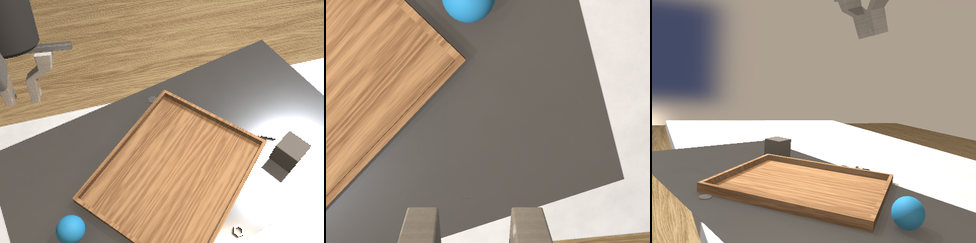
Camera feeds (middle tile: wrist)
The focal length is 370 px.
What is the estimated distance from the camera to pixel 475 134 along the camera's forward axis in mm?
338

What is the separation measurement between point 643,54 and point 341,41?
10.40 inches

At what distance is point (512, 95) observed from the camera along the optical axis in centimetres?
33.2

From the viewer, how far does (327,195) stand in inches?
12.81

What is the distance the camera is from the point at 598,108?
34.1 cm

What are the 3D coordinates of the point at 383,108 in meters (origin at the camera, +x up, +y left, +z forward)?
(0.011, 0.093, 0.322)

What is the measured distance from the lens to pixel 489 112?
1.096 feet

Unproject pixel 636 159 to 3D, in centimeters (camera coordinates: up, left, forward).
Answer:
(-3.6, -14.2, 35.8)

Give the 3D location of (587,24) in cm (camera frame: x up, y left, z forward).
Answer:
(8.4, -8.6, 32.2)

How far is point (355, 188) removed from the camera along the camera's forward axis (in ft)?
1.122

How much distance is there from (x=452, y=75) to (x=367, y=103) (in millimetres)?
79

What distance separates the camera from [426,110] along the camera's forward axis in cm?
32.9

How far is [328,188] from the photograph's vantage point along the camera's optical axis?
33.7 cm

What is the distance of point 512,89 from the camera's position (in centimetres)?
33.0

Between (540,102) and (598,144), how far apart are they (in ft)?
0.229
